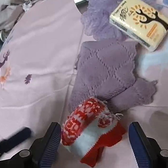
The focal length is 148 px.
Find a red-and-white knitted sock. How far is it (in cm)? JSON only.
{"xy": [94, 130], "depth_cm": 13.6}
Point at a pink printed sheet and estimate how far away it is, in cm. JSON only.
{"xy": [39, 57], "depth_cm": 30.6}
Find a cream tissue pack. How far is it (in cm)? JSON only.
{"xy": [141, 21], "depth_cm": 16.4}
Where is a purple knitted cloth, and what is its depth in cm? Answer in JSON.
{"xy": [109, 71], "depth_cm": 16.5}
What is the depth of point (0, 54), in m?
0.437
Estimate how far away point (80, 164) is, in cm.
16.7
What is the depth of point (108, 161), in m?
0.154
